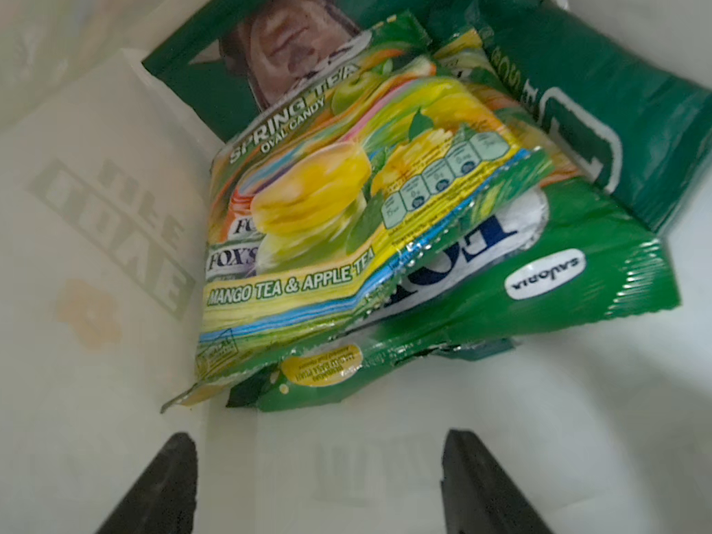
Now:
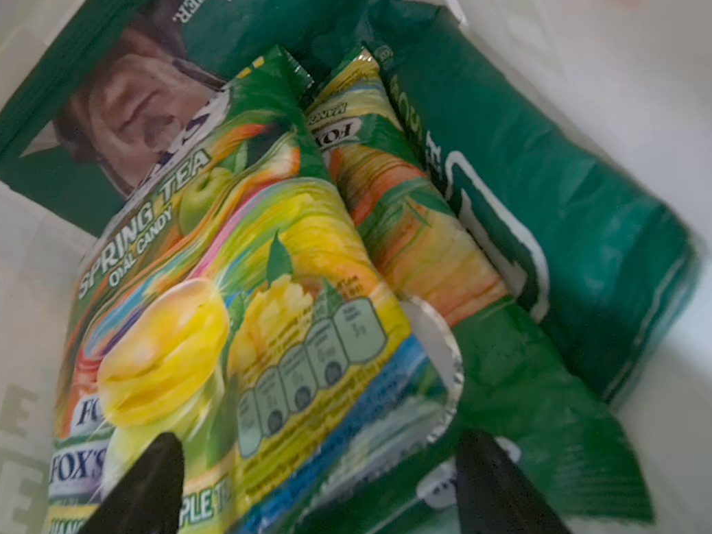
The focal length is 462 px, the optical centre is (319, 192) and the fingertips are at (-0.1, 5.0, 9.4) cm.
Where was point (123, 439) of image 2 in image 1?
[273, 240]
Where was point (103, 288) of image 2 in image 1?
[256, 153]
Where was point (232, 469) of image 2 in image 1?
[375, 241]
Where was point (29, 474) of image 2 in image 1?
[177, 273]
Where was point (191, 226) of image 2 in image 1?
[342, 108]
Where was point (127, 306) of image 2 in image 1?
[278, 163]
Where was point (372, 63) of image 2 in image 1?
[477, 39]
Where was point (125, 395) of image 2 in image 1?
[274, 216]
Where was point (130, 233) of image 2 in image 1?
[282, 118]
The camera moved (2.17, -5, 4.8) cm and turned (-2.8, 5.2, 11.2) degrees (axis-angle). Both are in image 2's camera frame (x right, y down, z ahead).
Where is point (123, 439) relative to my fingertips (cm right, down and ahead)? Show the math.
Match in image 1: (273, 240)
Lens distortion: small
Corrected for the turn = (273, 240) rotated by (2.8, -5.2, -11.2) degrees = (239, 230)
Parallax in y = 230 − 439 = -209 px
Pixels from centre = 230 − 192 = 38 px
Depth = (focal length × move down − pixels from centre × move ahead) ÷ parallax = (462 × (-5) − 38 × 4.8) ÷ (-209) = (-2310 − 182.4) ÷ (-209) = -2492.4 ÷ (-209) = 11.9 cm
Right of the camera ≈ -5.0 cm
Down from the camera ≈ 5.9 cm
Offset = (right, down, depth) − fingertips = (-5.0, 5.9, 11.9) − (-0.1, 5.0, 9.4) = (-4.9, 0.9, 2.5) cm
Would the fingertips close on that exact spot? no
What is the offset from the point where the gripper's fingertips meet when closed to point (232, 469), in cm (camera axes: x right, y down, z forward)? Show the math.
Match in image 1: (375, 241)
Lens distortion: small
Corrected for the turn = (375, 241) rotated by (2.8, -5.2, -11.2) degrees = (339, 211)
Parallax in y = 211 − 469 = -258 px
Pixels from centre = 211 − 192 = 19 px
Depth = (focal length × move down − pixels from centre × move ahead) ÷ parallax = (462 × (-5) − 19 × 4.8) ÷ (-258) = (-2310 − 91.2) ÷ (-258) = -2401.2 ÷ (-258) = 9.3 cm
Right of the camera ≈ -1.7 cm
Down from the camera ≈ 5.2 cm
Offset = (right, down, depth) − fingertips = (-1.7, 5.2, 9.3) − (-0.1, 5.0, 9.4) = (-1.6, 0.2, -0.1) cm
Would the fingertips close on that exact spot? yes
